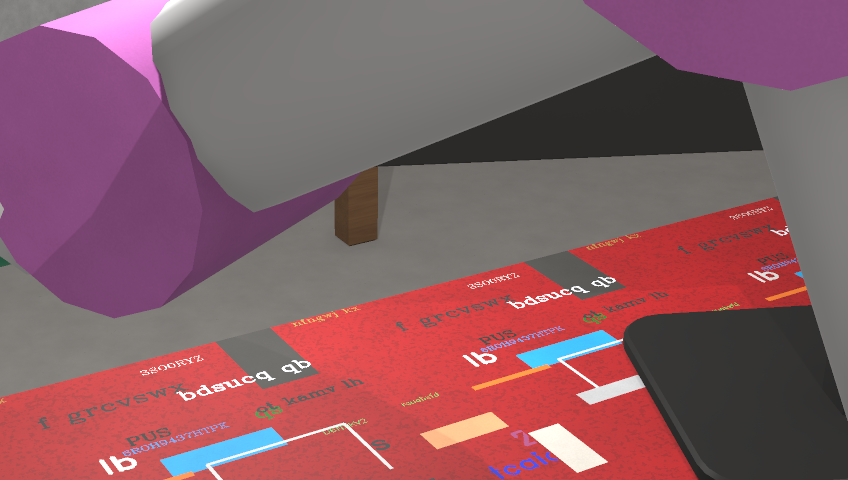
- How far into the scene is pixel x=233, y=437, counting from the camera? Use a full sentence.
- Pixel x=233, y=437 is at a depth of 71.9 cm.
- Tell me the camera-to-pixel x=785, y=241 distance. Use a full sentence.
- Relative to the camera, pixel x=785, y=241 sits at a depth of 93.4 cm.
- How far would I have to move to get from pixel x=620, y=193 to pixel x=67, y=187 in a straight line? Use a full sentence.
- Pixel x=620, y=193 and pixel x=67, y=187 are 222.4 cm apart.
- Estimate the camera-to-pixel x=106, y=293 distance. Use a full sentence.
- The camera sees pixel x=106, y=293 at a depth of 52.3 cm.
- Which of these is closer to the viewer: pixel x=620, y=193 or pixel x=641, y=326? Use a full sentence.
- Of pixel x=620, y=193 and pixel x=641, y=326, the lower depth value goes to pixel x=641, y=326.
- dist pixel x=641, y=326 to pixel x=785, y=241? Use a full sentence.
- Pixel x=641, y=326 and pixel x=785, y=241 sit about 17.3 cm from each other.
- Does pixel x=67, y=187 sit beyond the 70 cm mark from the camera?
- no
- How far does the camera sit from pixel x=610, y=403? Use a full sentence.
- From where the picture was taken, pixel x=610, y=403 is about 75.3 cm away.
